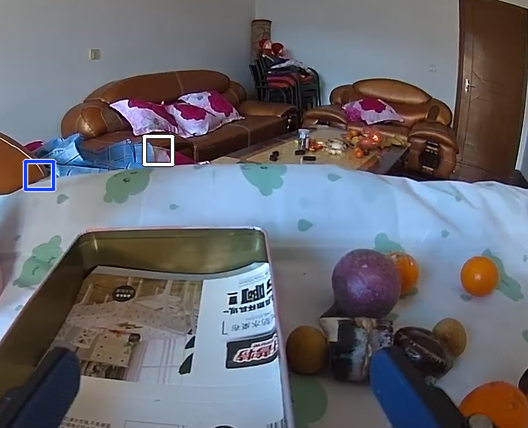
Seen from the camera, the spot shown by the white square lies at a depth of 154.2 centimeters.
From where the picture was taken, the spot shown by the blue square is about 99.5 centimeters away.
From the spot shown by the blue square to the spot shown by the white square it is 62.5 centimeters.
